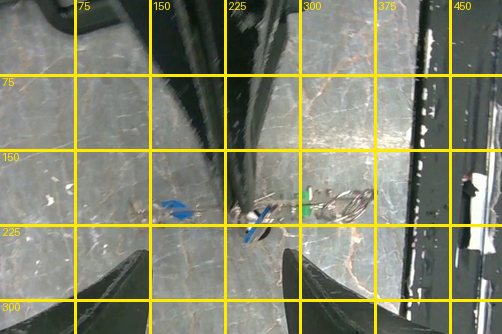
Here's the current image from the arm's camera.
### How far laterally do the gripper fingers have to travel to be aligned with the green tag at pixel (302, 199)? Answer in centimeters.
8.1 centimetres to the right

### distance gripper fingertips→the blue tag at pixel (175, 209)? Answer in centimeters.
about 24.0 centimetres

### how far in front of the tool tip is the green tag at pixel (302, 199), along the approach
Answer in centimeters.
about 16.1 centimetres

